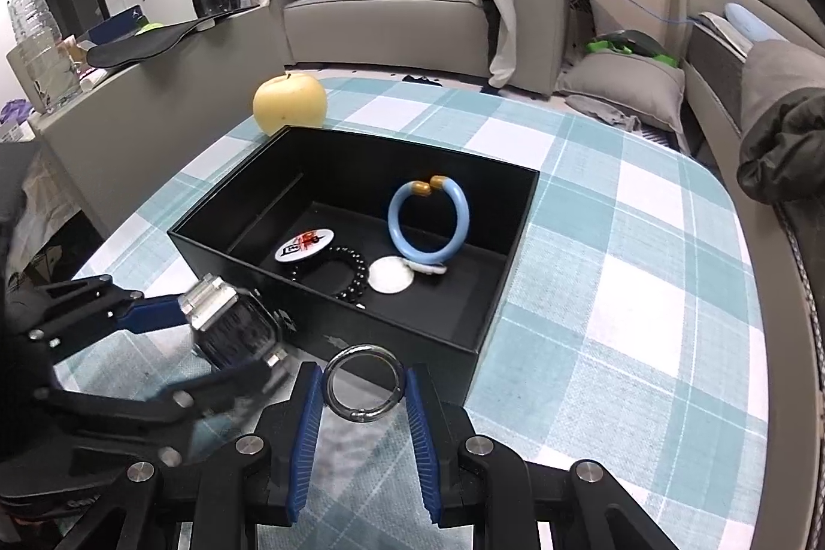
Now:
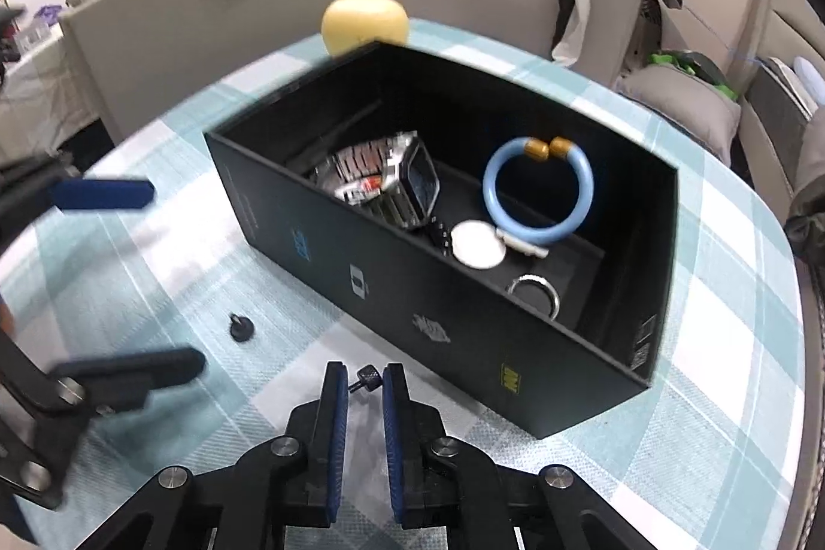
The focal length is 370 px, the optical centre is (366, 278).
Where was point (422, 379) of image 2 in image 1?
[353, 385]
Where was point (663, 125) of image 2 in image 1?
[581, 119]
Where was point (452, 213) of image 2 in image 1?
[370, 252]
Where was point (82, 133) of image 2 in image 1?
[67, 225]
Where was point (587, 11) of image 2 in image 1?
[514, 20]
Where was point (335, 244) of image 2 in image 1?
[265, 296]
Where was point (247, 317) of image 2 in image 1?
hidden
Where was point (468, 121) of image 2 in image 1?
[368, 177]
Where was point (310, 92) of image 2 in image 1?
[240, 183]
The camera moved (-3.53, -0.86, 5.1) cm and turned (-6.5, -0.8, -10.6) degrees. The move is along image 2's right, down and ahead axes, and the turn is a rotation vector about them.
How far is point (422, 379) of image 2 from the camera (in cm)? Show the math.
Same point in image 1: (353, 385)
Lens distortion: small
With the camera's turn undone = (353, 385) rotated by (6.5, 0.8, 10.6) degrees = (343, 337)
Disparity in x = 343 − 422 = -79 px
Pixels from centre = 343 − 366 = -23 px
Depth = (focal length × move right − pixels from centre × move ahead) ÷ disparity = (370 × (-3.53) − (-23) × 5.1) ÷ (-79) = (-1306.1 − (-117.3)) ÷ (-79) = -1188.8 ÷ (-79) = 15.0 cm
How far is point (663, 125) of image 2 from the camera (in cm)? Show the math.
Same point in image 1: (581, 119)
Lens distortion: too large to triangulate
Depth ≈ 27.1 cm
